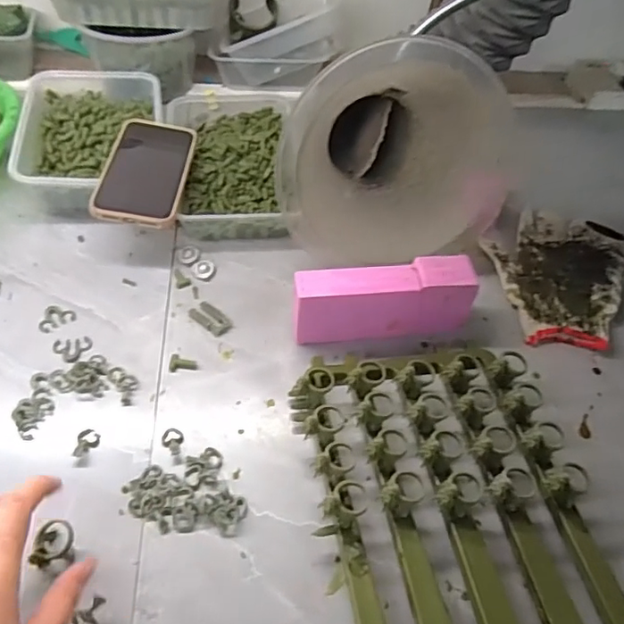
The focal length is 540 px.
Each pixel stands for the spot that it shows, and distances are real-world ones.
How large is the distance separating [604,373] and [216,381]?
0.367 metres

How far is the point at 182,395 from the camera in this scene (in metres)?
0.464

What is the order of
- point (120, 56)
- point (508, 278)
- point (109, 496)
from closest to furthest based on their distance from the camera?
point (109, 496) → point (508, 278) → point (120, 56)

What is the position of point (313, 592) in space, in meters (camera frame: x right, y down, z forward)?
(0.001, 0.196, 0.376)

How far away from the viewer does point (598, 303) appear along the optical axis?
55.4 centimetres

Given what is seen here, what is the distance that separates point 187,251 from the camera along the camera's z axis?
22.27 inches

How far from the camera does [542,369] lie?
51.2cm

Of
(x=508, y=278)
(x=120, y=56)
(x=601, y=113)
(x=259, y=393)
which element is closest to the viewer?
(x=259, y=393)

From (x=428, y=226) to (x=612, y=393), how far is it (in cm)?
23.5

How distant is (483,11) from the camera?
58.1 centimetres

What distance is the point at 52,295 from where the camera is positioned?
1.694 feet

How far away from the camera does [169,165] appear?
0.552 m

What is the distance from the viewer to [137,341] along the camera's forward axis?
1.624ft

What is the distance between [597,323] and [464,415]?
0.656 feet

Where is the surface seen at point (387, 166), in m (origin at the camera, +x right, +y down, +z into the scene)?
(0.087, -0.167, 0.620)

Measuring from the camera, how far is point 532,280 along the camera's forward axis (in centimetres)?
57.3

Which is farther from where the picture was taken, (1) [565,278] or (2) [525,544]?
(1) [565,278]

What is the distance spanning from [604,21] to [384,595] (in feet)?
3.327

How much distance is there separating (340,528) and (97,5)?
634 mm

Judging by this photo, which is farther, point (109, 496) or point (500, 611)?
point (109, 496)

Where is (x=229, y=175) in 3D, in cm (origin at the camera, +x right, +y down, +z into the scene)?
(-9.2, -15.4, 60.7)

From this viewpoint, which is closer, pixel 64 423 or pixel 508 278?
pixel 64 423

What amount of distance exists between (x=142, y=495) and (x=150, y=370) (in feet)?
0.375
